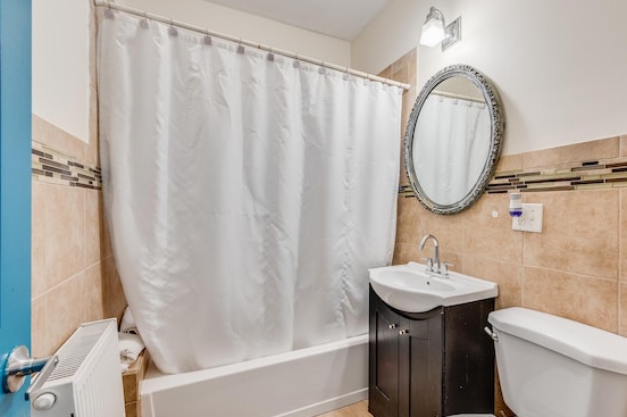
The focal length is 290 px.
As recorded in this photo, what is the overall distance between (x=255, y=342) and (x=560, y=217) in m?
1.52

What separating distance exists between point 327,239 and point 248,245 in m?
0.46

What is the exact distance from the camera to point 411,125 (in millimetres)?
1801

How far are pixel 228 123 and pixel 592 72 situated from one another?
4.87 feet

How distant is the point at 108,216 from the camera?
1.33 metres

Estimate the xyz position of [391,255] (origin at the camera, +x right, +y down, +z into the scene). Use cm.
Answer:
(52, 31, 189)

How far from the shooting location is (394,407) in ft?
4.68

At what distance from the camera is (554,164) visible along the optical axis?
107cm

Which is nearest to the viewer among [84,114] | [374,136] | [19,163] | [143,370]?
[19,163]

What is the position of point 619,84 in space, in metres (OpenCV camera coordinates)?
(1.01, -0.41, 0.90)

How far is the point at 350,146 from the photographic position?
5.82 ft

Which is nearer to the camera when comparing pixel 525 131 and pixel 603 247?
pixel 603 247

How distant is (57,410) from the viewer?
0.72 metres

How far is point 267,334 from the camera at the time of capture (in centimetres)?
160

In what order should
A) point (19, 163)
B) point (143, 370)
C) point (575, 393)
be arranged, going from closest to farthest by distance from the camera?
point (19, 163) < point (575, 393) < point (143, 370)

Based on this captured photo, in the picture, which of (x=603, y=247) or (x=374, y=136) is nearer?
(x=603, y=247)

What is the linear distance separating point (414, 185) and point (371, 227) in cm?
37

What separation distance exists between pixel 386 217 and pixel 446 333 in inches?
33.7

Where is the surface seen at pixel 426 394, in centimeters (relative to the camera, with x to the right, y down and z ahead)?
(48, 79, 121)

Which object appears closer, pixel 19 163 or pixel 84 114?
pixel 19 163

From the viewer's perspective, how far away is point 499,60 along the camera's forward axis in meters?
1.28

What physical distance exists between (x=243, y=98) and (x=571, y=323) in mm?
1691

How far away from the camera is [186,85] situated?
142 cm
